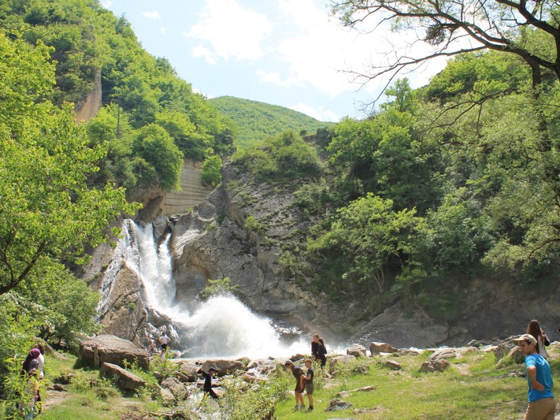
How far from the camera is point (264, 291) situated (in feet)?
107

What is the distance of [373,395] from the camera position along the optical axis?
11636 mm

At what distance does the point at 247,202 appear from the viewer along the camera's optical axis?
1533 inches

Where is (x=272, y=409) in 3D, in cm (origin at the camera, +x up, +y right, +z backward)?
(-462, -18, -1071)

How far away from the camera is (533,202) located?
41.7 ft

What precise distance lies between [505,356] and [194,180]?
48.9 metres

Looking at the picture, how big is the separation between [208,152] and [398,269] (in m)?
39.4

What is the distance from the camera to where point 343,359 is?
1729 cm

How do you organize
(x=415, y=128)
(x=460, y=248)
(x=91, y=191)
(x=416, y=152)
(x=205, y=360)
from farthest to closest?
(x=416, y=152)
(x=460, y=248)
(x=205, y=360)
(x=415, y=128)
(x=91, y=191)

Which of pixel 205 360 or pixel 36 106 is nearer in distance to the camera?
pixel 36 106

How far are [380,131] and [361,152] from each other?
2557 millimetres

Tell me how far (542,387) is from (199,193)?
5323 centimetres

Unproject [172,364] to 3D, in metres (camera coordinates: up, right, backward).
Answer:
(-6.07, -4.24, -18.24)

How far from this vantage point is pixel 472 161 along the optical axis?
107 ft

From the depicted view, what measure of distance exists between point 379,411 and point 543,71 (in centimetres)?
1299

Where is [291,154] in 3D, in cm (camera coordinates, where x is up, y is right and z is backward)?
(520, 105, -4349)

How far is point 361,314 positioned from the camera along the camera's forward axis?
29.6m

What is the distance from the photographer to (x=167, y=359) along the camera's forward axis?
58.9ft

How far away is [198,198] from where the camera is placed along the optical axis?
2215 inches

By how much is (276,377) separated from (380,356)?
213 inches

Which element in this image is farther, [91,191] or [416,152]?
[416,152]

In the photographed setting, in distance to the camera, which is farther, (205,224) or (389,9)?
(205,224)

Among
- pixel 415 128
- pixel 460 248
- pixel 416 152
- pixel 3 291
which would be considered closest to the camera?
pixel 3 291
